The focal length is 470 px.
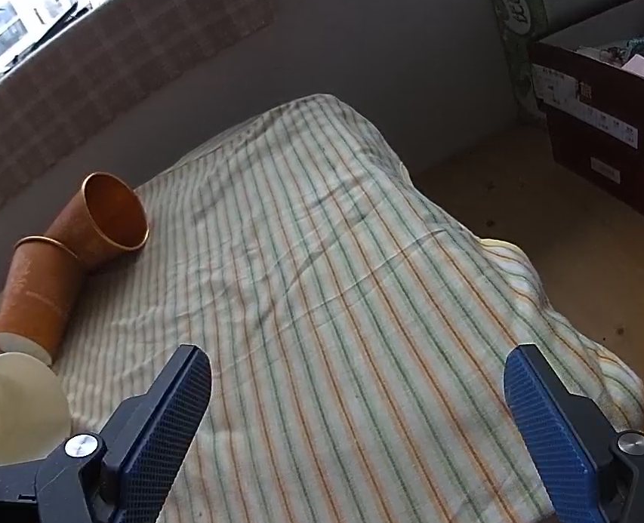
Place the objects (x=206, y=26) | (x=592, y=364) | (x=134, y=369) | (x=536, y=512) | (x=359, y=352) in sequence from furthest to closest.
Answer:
(x=206, y=26), (x=134, y=369), (x=359, y=352), (x=592, y=364), (x=536, y=512)

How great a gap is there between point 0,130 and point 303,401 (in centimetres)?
51.2

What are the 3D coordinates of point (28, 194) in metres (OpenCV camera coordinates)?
(-0.378, -0.078, 0.506)

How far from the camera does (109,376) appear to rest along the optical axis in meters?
0.268

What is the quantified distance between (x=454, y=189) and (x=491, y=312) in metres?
0.480

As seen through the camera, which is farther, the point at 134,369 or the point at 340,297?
the point at 134,369

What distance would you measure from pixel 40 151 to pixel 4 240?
0.141 metres

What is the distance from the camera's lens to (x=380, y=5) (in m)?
0.521

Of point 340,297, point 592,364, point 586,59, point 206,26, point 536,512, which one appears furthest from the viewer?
point 206,26

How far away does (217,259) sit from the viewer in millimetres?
300

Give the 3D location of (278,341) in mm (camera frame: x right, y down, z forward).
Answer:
(-22, 40, 229)

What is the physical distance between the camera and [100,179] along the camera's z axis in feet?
1.145

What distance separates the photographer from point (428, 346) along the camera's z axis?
19.1 centimetres

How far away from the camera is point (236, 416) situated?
0.207m

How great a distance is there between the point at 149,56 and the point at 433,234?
0.412 m

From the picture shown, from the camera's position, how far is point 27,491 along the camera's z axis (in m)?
0.065

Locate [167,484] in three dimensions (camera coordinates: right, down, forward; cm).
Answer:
(-3.2, 4.6, 8.5)

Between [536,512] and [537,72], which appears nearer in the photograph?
[536,512]

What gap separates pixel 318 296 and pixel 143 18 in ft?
1.339

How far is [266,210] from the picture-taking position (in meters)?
0.315

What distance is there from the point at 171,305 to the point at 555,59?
466mm

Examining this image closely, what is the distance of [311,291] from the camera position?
0.795 ft
